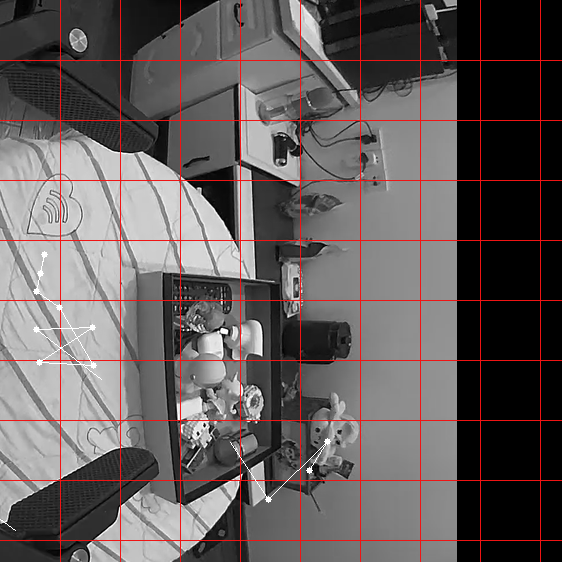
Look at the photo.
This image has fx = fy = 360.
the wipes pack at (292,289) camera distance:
129.9 cm
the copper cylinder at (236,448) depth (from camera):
47.5 cm
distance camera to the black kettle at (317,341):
118.1 cm
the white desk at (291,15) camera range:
78.9 cm
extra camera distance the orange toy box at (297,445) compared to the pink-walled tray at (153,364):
73.1 cm
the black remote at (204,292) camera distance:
48.3 cm
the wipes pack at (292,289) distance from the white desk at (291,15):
93.3 cm
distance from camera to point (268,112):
114.7 cm
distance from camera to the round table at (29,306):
30.6 cm
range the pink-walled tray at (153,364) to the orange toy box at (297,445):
92.6 cm
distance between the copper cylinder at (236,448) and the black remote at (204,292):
22.8 cm
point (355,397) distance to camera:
124.2 cm
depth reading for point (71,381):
33.5 cm
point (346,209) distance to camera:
126.7 cm
